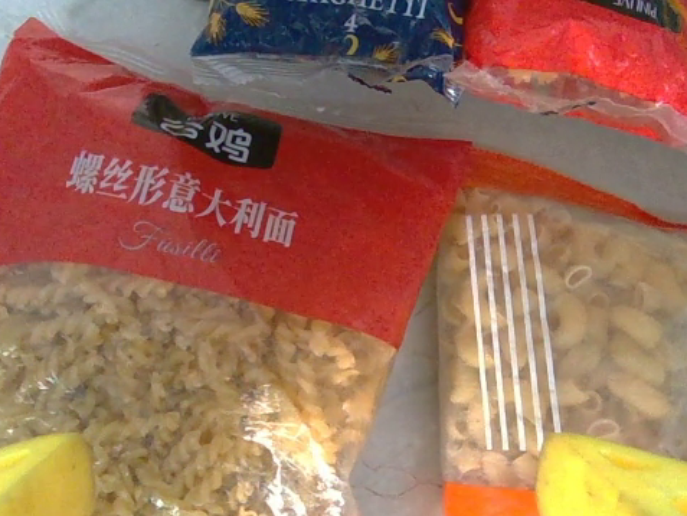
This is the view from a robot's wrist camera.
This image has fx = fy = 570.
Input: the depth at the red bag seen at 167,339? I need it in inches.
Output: 6.8
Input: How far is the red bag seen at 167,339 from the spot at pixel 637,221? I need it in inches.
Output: 7.4
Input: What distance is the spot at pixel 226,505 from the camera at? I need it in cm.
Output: 17.6
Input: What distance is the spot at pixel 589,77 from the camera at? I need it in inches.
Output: 6.4
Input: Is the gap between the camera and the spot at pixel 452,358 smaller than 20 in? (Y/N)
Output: Y
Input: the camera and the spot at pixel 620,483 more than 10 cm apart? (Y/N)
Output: N
